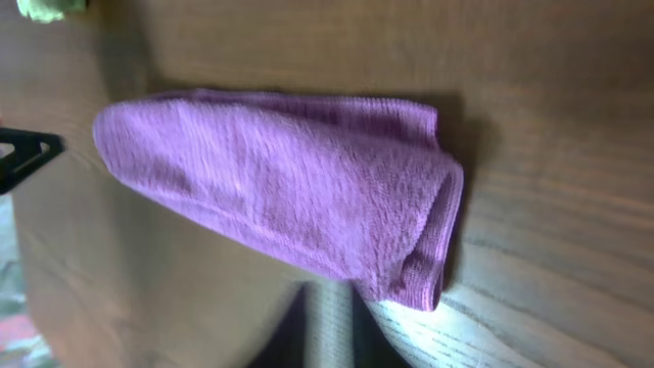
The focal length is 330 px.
> Give the distance from the end effector fingertips to the purple cloth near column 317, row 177.
a: 3.7 in
b: 15.1 in
c: 9.4 in
d: 5.9 in
a
